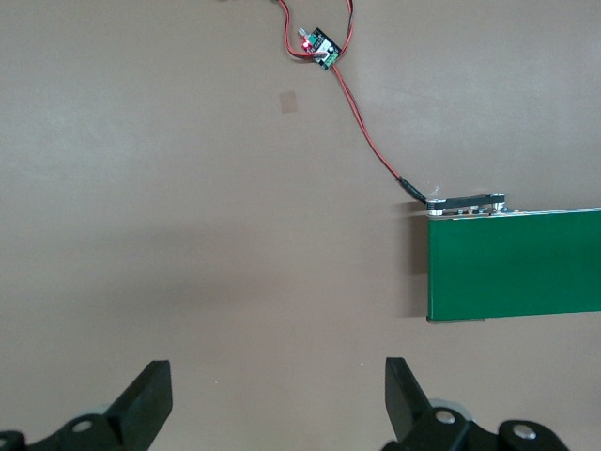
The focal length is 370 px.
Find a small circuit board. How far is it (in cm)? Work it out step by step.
Location: (317, 42)
Endpoints: (301, 28), (335, 61)
Size in pixels = √((335 − 301)² + (61 − 28)²) = 47 px
Actual size ≈ 6.7 cm
Depth = focal length × actual size / size in pixels = 370 × 6.7 / 47 = 52.7 cm
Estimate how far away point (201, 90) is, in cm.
53.3
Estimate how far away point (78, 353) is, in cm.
60.7
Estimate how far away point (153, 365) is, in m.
0.141
